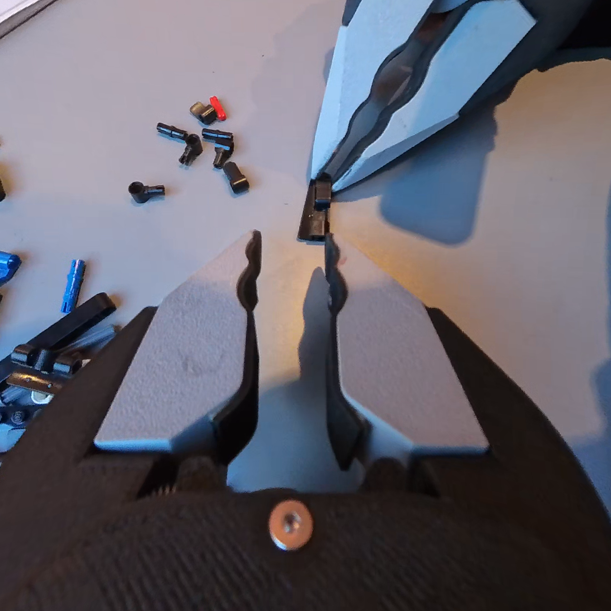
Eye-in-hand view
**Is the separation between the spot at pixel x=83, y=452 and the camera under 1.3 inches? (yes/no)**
No

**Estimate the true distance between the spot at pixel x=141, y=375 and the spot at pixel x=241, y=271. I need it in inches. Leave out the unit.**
1.6

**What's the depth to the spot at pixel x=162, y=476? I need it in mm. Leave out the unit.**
65

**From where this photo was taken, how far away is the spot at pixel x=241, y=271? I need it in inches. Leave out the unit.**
4.2

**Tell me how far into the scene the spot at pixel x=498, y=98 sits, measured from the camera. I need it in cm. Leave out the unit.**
20.7

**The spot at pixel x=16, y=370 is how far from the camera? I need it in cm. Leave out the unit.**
13.9

